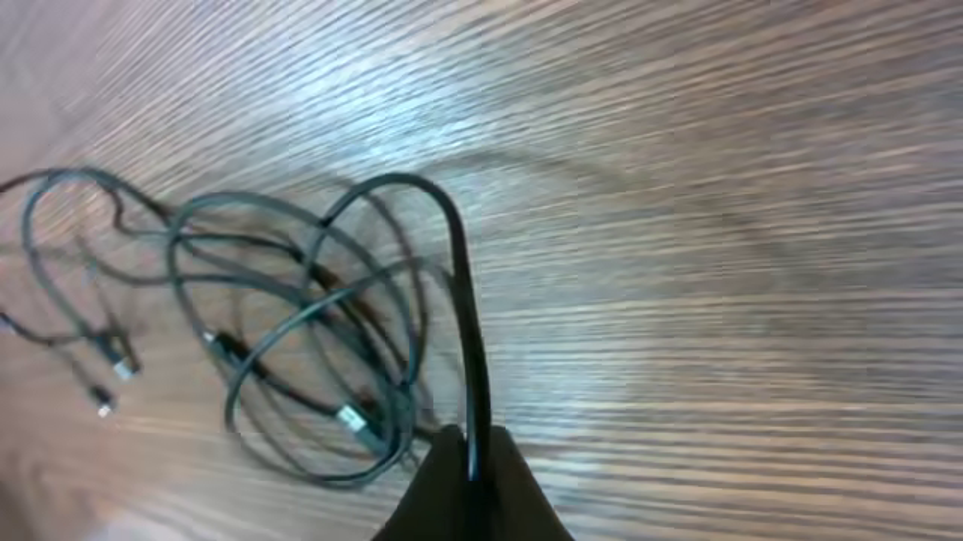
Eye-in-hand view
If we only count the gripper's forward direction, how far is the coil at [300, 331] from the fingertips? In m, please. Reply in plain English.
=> In the gripper's forward direction, the gap from the tips to the coil at [300, 331] measures 0.123 m.
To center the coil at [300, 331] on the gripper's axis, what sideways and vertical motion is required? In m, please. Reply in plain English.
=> The alignment correction needed for the coil at [300, 331] in gripper coordinates is 0.083 m left and 0.050 m down.
